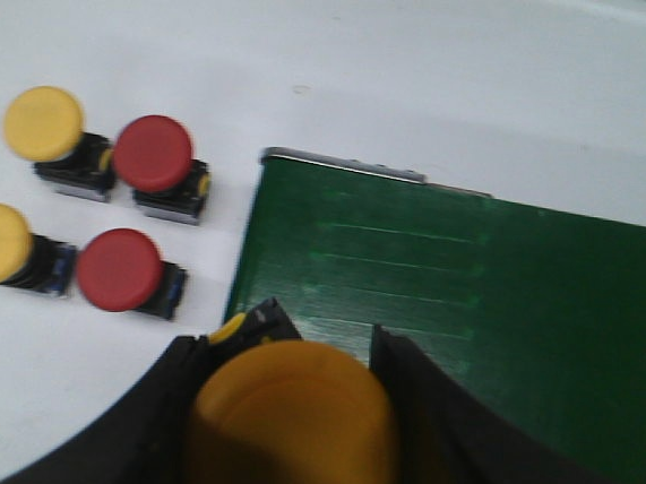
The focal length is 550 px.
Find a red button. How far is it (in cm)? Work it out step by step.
Location: (119, 265)
Edges: (77, 269), (162, 269)
Apparent size = 162 - 77 = 85 px
Real size: about 3.7 cm
Distance = focal length * real size / apparent size = 550 * 3.7 / 85 = 23.9 cm
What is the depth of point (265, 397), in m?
0.097
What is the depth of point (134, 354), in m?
0.312
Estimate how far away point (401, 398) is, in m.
0.106
